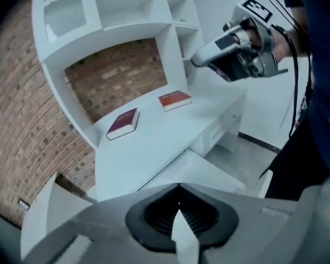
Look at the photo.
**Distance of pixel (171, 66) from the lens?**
61.9 centimeters

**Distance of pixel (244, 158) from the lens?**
89.0 centimeters

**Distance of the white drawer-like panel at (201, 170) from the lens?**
34.3 centimeters

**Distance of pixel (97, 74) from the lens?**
53.1 centimeters

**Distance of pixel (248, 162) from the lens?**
83.4 centimeters

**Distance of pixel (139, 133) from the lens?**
41.5 centimeters

